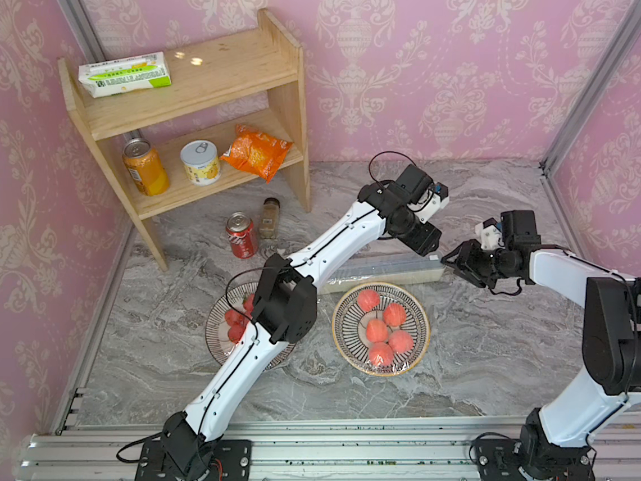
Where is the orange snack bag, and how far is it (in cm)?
(251, 150), 89.0 cm
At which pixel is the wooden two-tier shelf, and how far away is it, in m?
(231, 118), 1.128 m
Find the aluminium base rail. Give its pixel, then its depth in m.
(346, 475), 0.743 m
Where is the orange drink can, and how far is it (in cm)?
(142, 160), 79.7 cm
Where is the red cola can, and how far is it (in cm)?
(241, 231), 95.2 cm
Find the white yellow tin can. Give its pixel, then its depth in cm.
(200, 157), 87.0 cm
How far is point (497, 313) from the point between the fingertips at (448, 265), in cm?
14.9
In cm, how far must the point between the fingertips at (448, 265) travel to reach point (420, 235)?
15.4
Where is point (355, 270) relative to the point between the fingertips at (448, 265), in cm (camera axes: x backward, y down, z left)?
2.7, 0.6, 21.4
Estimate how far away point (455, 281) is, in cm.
98.8
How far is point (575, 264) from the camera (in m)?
0.605
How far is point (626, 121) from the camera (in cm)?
96.1
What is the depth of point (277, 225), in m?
1.083
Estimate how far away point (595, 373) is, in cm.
50.4
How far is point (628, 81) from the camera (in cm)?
95.2
